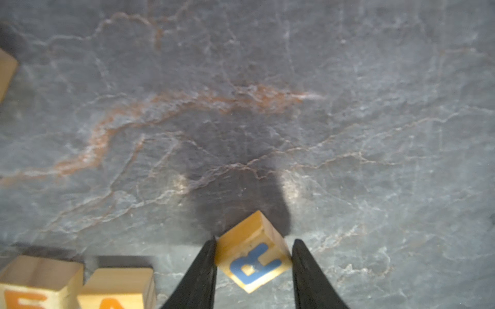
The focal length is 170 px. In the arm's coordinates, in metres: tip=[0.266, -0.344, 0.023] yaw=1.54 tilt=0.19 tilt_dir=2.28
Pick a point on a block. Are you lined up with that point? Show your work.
Block: pixel (251, 254)
Where the gripper would land: (249, 250)
Gap right in the picture ≈ 0.000 m
Gap up in the picture ≈ 0.006 m, ignoring height (the point only appears below the landing spot because of the viewpoint)
Picture right, in the arm's axes = (cos(yaw), sin(yaw)) = (cos(1.54), sin(1.54)) = (0.031, 1.000)
Picture up, in the arm's axes = (-sin(yaw), cos(yaw)) = (-1.000, 0.031)
Move = gap right * picture right + gap up * picture up = 0.000 * (0.031, 1.000) + 0.006 * (-1.000, 0.031) = (-0.006, 0.000) m
Target = tip + move = (0.266, -0.344) + (-0.006, 0.000) = (0.260, -0.344) m
Length of the move = sqrt((-0.006)^2 + 0.000^2) = 0.006 m
Lined up (within 0.02 m)? 0.006 < 0.02, so yes
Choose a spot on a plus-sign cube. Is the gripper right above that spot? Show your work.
Plus-sign cube: pixel (116, 288)
Where the gripper would land: (249, 250)
Gap right in the picture ≈ -0.070 m
Gap up in the picture ≈ -0.012 m
Picture right, in the arm's axes = (cos(yaw), sin(yaw)) = (cos(1.54), sin(1.54)) = (0.031, 1.000)
Picture up, in the arm's axes = (-sin(yaw), cos(yaw)) = (-1.000, 0.031)
Move = gap right * picture right + gap up * picture up = -0.070 * (0.031, 1.000) + (-0.012) * (-1.000, 0.031) = (0.010, -0.070) m
Target = tip + move = (0.266, -0.344) + (0.010, -0.070) = (0.276, -0.414) m
Length of the move = sqrt(0.010^2 + (-0.070)^2) = 0.071 m
Lined up (within 0.02 m)? 0.071 >= 0.02, so no
